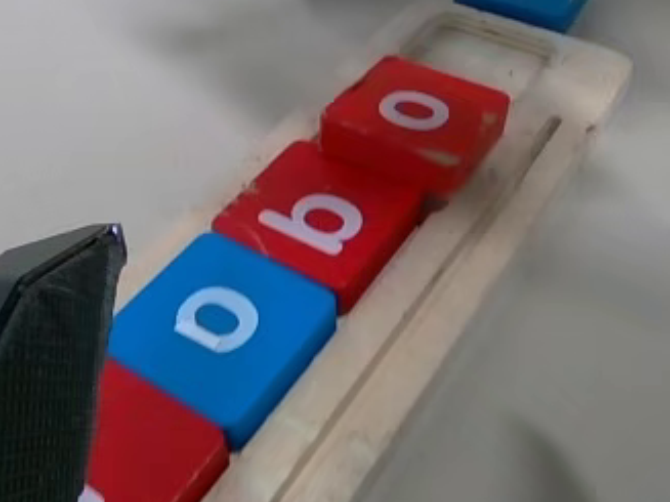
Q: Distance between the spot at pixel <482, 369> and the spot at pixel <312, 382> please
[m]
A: 0.030 m
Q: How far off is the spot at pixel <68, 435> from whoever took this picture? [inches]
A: 3.3 in
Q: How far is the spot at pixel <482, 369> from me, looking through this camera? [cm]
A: 14.5 cm
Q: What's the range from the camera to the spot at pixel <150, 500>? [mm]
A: 122 mm
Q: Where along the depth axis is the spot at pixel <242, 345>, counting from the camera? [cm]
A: 13.9 cm
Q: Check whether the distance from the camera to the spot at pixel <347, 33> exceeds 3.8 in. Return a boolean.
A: true
